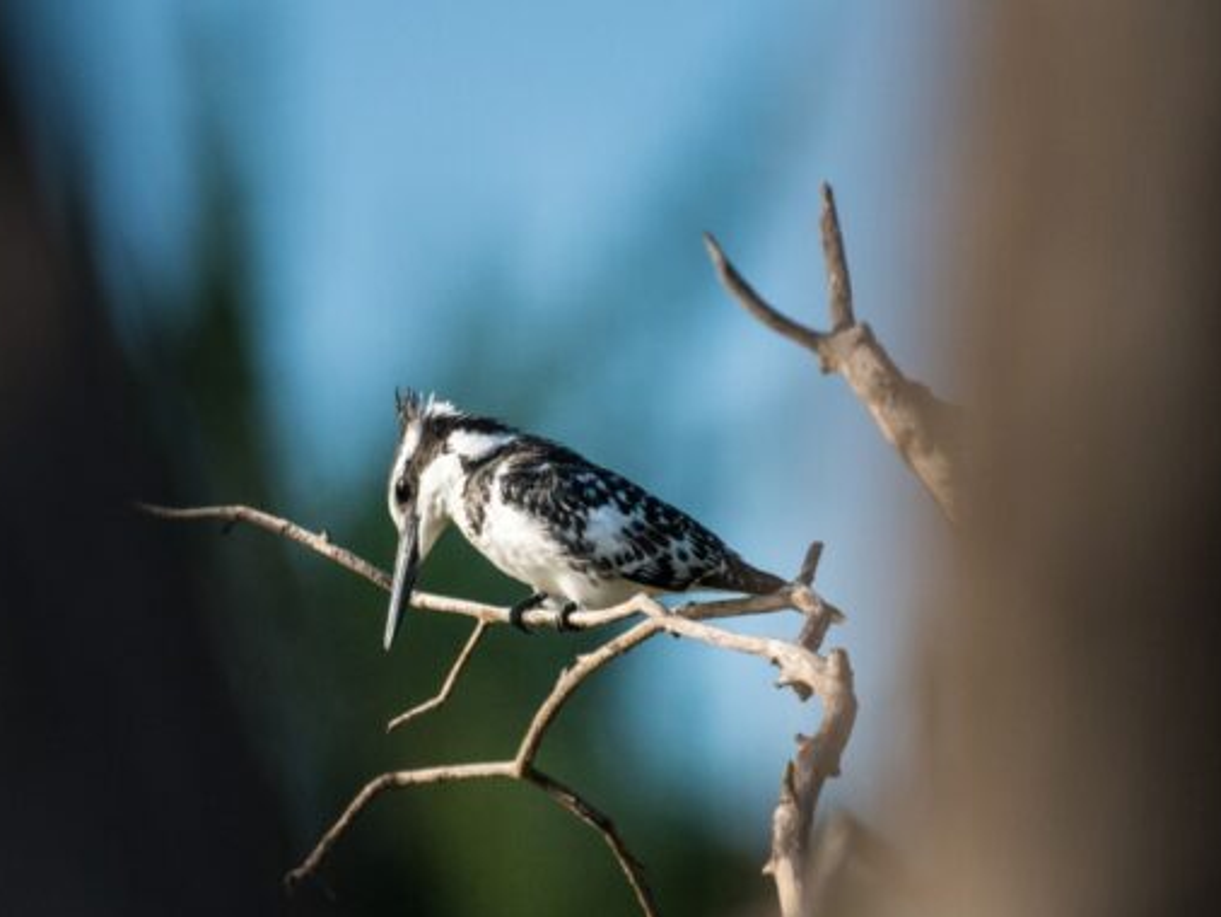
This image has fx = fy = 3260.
The scene depth at the bare branch at pixel (478,609) is 1.90 metres.
Seen from the camera, the branch fork at pixel (865,365) lies further off than point (1012,148) by about 0.39 metres.
Point (1017,10) has a depth from the camera of 1.29 metres.
The direct distance between the bare branch at pixel (478,609) and point (1118,869) works out to 0.70 metres.
Measured point to point, point (1017,10) and the branch fork at pixel (865,365) are 0.40 metres apart.
